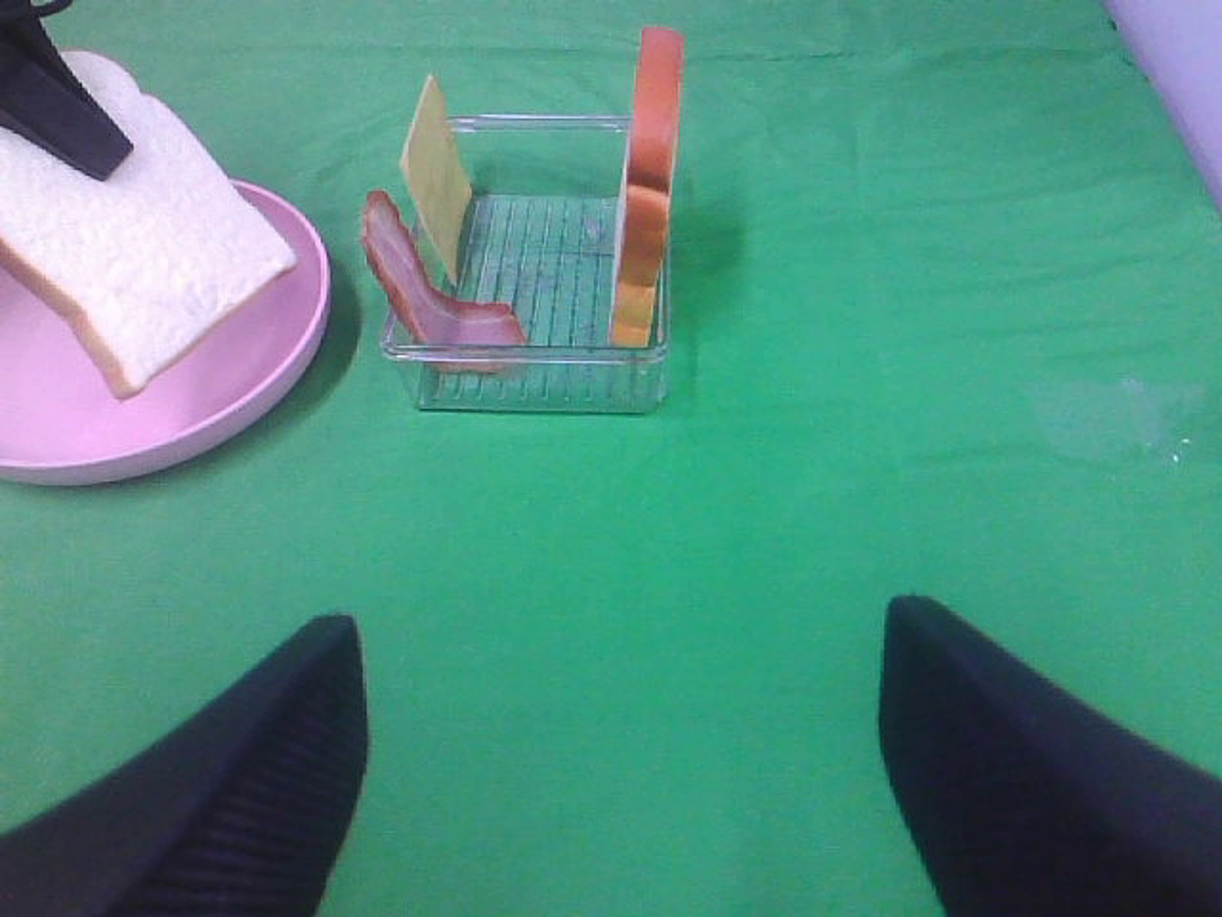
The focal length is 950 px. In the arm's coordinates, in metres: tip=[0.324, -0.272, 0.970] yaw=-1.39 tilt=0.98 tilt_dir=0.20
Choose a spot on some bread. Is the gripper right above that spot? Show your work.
Bread: pixel (146, 253)
Spot straight below the gripper: below the picture
Offset right in the picture ≈ -0.199 m
Offset up in the picture ≈ 0.260 m
Picture right, in the arm's axes = (cos(yaw), sin(yaw)) = (cos(-1.39), sin(-1.39)) = (0.180, -0.984)
Picture up, in the arm's axes = (-sin(yaw), cos(yaw)) = (0.984, 0.180)
Move = offset right · picture right + offset up · picture up = -0.199 · (0.180, -0.984) + 0.260 · (0.984, 0.180) = (0.220, 0.243) m
Goal = tip + move = (0.324, -0.272) + (0.220, 0.243) = (0.544, -0.029) m
Distance to move = √(0.220² + 0.243²) = 0.328 m
Lined up (within 0.02 m)? 0.328 ≥ 0.02, so no
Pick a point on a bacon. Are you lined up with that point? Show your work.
Bacon: pixel (434, 316)
Spot straight below the gripper: below the picture
Offset right in the picture ≈ -0.088 m
Offset up in the picture ≈ 0.285 m
Picture right, in the arm's axes = (cos(yaw), sin(yaw)) = (cos(-1.39), sin(-1.39)) = (0.180, -0.984)
Picture up, in the arm's axes = (-sin(yaw), cos(yaw)) = (0.984, 0.180)
Move = offset right · picture right + offset up · picture up = -0.088 · (0.180, -0.984) + 0.285 · (0.984, 0.180) = (0.265, 0.138) m
Goal = tip + move = (0.324, -0.272) + (0.265, 0.138) = (0.589, -0.134) m
Distance to move = √(0.265² + 0.138²) = 0.299 m
Lined up (within 0.02 m)? 0.299 ≥ 0.02, so no
